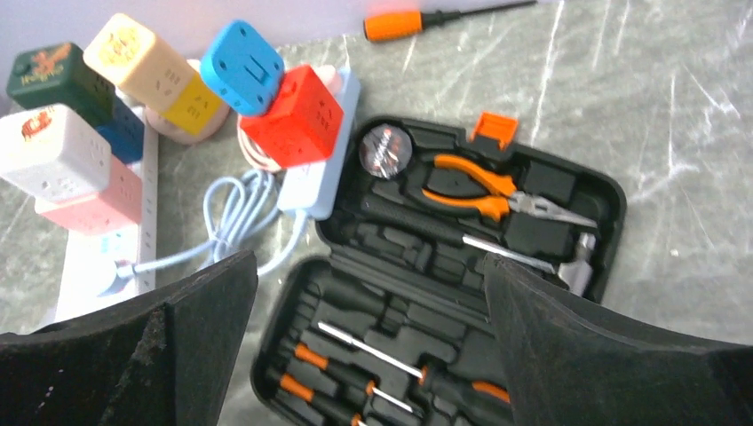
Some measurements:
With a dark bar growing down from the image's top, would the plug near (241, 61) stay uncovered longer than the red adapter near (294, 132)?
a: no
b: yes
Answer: a
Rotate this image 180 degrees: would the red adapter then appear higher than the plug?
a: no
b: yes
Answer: b
